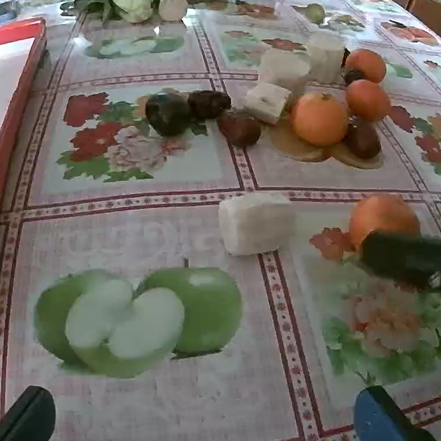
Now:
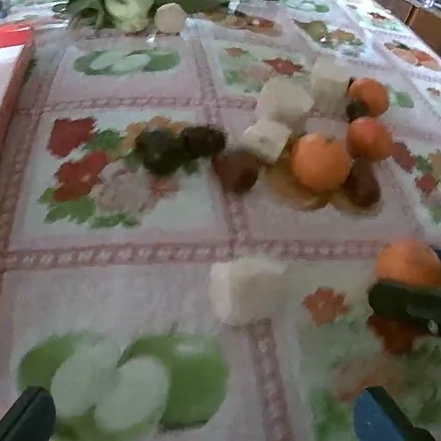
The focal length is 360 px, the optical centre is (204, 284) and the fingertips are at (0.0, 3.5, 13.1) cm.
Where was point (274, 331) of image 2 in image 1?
[284, 264]
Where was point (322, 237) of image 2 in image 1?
[327, 185]
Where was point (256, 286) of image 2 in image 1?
[263, 219]
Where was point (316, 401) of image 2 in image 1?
[330, 330]
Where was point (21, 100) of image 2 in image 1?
[36, 83]
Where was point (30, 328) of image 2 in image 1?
[47, 270]
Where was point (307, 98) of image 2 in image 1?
[304, 64]
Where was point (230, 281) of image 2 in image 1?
[238, 214]
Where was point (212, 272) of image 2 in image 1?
[220, 208]
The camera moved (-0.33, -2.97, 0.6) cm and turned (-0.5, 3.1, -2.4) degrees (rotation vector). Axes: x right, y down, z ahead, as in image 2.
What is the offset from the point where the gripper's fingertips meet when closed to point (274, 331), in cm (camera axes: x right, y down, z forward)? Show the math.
In image 1: (284, 264)
Lens distortion: small
With the camera's turn undone = (284, 264) rotated by (0.5, -3.1, 2.4) degrees = (265, 264)
Shift in y = 264 - 331 = -67 px
Pixels from centre = 264 - 284 = -20 px
Depth = (focal length × move down - pixels from centre × move ahead) / shift = (360 × (-2.97) - (-20) × 0.6) / (-67) = (-1069.2 - (-12)) / (-67) = -1057.2 / (-67) = 15.8 cm
Right of the camera = (x - centre x) × depth / focal length = (274 - 204) × 15.8 / 360 = 3.1 cm
Down from the camera = (y - centre y) × depth / focal length = (331 - 284) × 15.8 / 360 = 2.1 cm
Offset = (right, down, depth) - fingertips = (3.1, 2.1, 15.8) - (0.0, 3.5, 13.1) = (3.1, -1.4, 2.7) cm
Between the fingers? no
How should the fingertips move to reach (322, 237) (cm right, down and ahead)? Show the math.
In image 1: (327, 185)
Lens distortion: too large to triangulate
Depth ≈ 18.6 cm
Right of the camera ≈ 6.4 cm
Down from the camera ≈ -2.6 cm
Offset = (right, down, depth) - fingertips = (6.4, -2.6, 18.6) - (0.0, 3.5, 13.1) = (6.4, -6.1, 5.5) cm
Between the fingers? no
